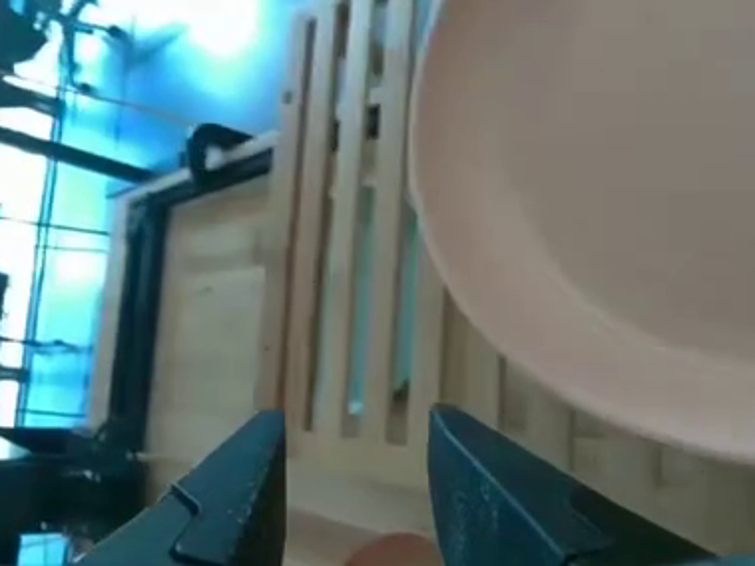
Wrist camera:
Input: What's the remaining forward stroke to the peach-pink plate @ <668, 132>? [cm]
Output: approx. 11.5 cm
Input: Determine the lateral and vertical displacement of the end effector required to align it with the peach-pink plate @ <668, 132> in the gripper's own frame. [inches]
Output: right by 4.2 in and up by 1.6 in
